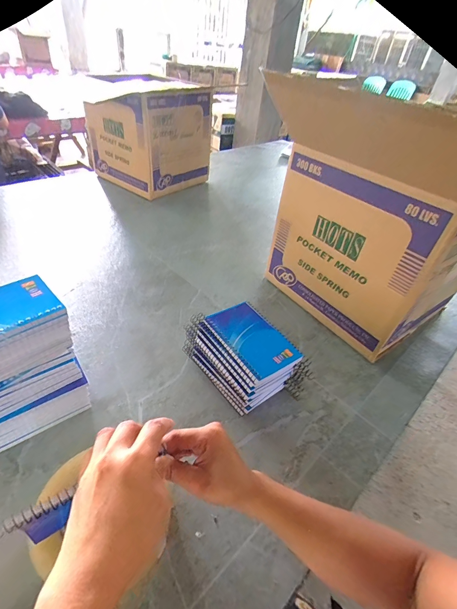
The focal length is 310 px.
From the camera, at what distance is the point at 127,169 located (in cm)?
102.4

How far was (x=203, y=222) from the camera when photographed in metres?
0.932

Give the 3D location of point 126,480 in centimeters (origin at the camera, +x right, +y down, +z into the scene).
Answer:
(-7.1, 12.3, 21.8)

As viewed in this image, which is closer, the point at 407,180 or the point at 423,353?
the point at 407,180

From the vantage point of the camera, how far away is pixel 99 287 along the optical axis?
0.646 meters

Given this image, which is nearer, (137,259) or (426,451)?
(137,259)

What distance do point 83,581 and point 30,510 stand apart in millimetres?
90

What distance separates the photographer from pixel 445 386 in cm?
169.7

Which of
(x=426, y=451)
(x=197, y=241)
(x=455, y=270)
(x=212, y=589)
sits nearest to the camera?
(x=212, y=589)

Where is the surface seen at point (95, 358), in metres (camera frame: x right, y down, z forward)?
(-0.219, 0.089, 0.512)

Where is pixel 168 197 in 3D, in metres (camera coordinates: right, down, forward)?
(-0.202, -0.363, 1.061)

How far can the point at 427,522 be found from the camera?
1.177m

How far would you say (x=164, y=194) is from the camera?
1.041 metres

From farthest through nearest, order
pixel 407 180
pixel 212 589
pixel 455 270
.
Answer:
1. pixel 455 270
2. pixel 407 180
3. pixel 212 589

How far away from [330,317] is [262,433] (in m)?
0.264

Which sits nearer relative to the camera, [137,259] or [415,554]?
[415,554]

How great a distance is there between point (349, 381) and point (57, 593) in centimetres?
46.6

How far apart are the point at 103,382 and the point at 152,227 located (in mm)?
527

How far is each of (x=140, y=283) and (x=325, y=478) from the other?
494 millimetres

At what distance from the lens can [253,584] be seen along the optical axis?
1.044 feet

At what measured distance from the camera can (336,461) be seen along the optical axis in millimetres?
424

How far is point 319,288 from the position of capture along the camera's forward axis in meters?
0.592

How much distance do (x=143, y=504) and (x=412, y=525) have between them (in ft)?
4.548
